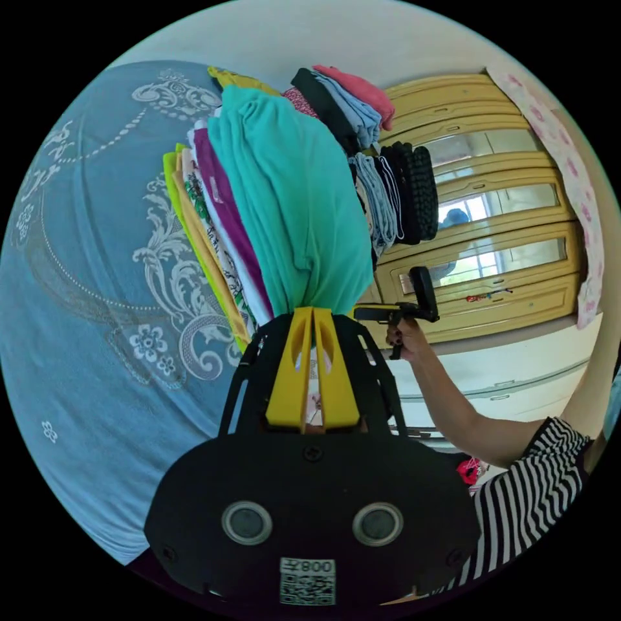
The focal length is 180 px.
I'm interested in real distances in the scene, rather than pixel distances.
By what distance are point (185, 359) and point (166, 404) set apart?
0.06 meters

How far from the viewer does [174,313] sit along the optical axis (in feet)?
0.62

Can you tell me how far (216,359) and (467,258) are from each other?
1.53 m

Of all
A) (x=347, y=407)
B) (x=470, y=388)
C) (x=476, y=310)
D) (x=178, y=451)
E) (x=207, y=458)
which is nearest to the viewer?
(x=207, y=458)

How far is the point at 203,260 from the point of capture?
215 mm

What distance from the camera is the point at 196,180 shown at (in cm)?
17.8

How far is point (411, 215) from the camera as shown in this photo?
2.033ft

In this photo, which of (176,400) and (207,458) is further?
(176,400)

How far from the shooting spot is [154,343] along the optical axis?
0.17 m

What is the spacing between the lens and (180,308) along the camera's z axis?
0.647 feet

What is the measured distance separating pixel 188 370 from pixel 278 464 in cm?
20.9

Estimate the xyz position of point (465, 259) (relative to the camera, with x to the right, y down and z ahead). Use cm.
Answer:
(109.9, -40.6, 100.6)

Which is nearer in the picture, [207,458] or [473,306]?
[207,458]

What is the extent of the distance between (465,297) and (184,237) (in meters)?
1.66

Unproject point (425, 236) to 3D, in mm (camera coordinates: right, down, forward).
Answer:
(474, -336, 641)

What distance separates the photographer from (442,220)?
3.152 feet

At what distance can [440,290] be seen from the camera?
124.9 centimetres

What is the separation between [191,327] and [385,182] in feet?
2.63

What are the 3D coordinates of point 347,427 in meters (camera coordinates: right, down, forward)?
(0.013, 0.043, 0.061)

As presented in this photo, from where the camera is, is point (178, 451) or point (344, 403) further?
point (178, 451)

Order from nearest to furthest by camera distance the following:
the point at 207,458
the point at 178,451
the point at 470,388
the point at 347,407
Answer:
the point at 207,458
the point at 347,407
the point at 178,451
the point at 470,388

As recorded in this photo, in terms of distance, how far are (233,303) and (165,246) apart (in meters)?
0.13

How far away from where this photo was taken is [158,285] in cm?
17.8
